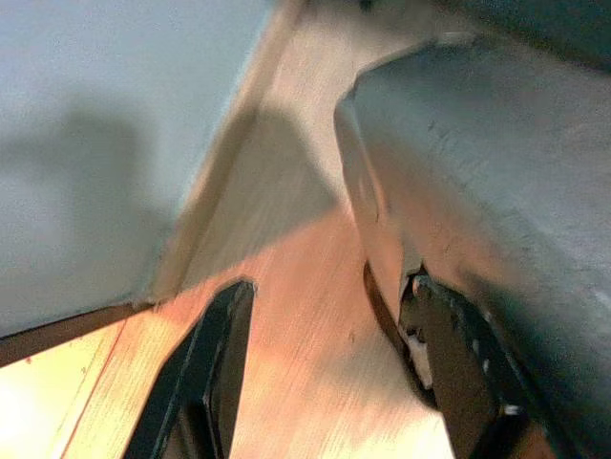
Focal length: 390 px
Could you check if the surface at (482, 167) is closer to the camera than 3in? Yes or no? No.
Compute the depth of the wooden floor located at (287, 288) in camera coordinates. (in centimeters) 55.4cm.
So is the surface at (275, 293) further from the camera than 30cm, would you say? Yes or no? Yes.
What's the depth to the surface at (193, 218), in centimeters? 53.5cm.
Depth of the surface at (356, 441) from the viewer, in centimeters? 52.3cm.
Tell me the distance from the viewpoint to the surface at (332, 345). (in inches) 21.3in.
